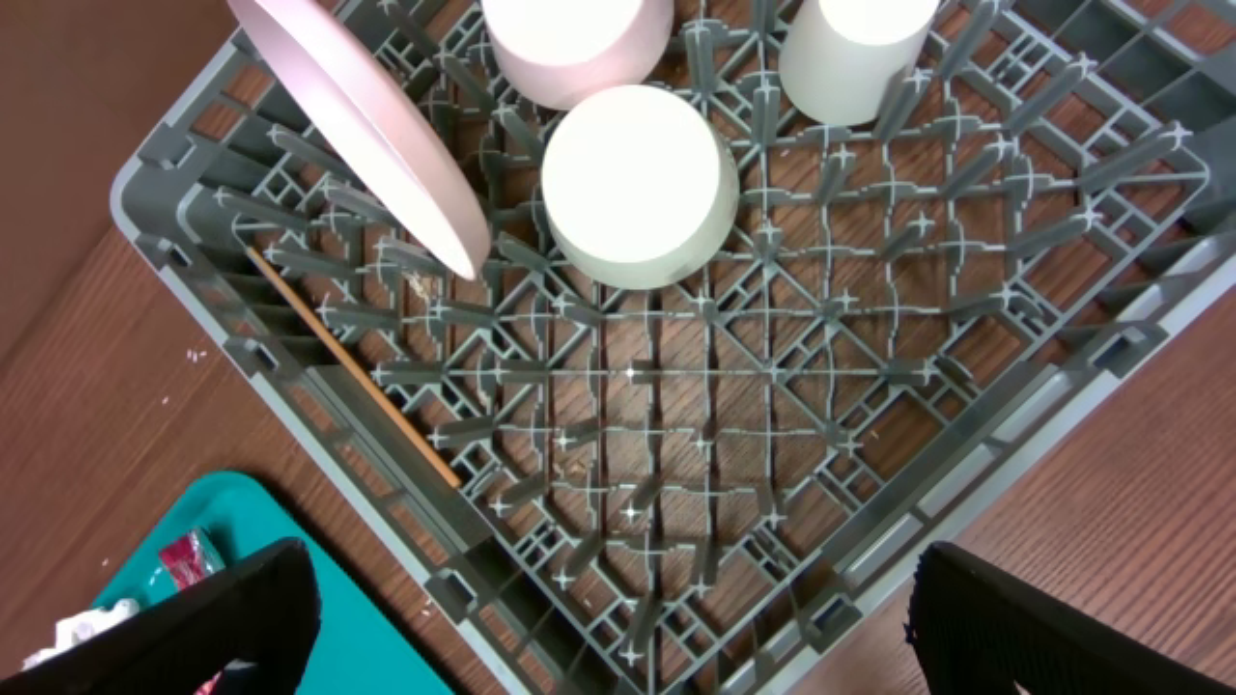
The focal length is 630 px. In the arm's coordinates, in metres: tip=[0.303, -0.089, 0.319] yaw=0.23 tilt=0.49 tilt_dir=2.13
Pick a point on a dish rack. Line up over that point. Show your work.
Dish rack: pixel (719, 437)
Going straight down, the gripper lands at: (698, 414)
Gap right in the image ≈ 0.014 m
Gap up in the image ≈ -0.016 m
Image right, in the arm's axes = (cos(yaw), sin(yaw)) = (cos(0.23), sin(0.23)) = (0.974, 0.228)
Image up, in the arm's axes = (-sin(yaw), cos(yaw)) = (-0.228, 0.974)
Move = gap right × image right + gap up × image up = 0.014 × (0.974, 0.228) + (-0.016) × (-0.228, 0.974) = (0.017, -0.012) m
New position = tip + move = (0.303, -0.089) + (0.017, -0.012) = (0.320, -0.101) m
Length of the move = √(0.017² + (-0.012)²) = 0.021 m
Lined up before moving (within 0.02 m)? 0.021 ≥ 0.02, so no
